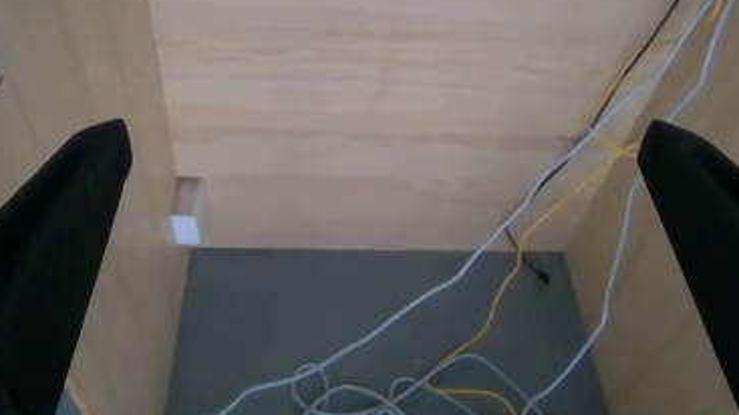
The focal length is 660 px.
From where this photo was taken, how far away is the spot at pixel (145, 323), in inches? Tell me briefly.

From the viewpoint of this photo, the spot at pixel (145, 323) is 36.6 inches away.

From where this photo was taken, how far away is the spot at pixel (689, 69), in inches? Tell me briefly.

From the viewpoint of this photo, the spot at pixel (689, 69) is 37.8 inches away.

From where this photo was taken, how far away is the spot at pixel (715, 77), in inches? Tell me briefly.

From the viewpoint of this photo, the spot at pixel (715, 77) is 36.0 inches away.

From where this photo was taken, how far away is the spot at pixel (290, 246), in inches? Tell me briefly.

From the viewpoint of this photo, the spot at pixel (290, 246) is 51.6 inches away.

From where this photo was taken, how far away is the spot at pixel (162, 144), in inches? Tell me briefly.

From the viewpoint of this photo, the spot at pixel (162, 144) is 38.9 inches away.

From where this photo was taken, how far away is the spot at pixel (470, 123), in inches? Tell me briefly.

From the viewpoint of this photo, the spot at pixel (470, 123) is 42.7 inches away.

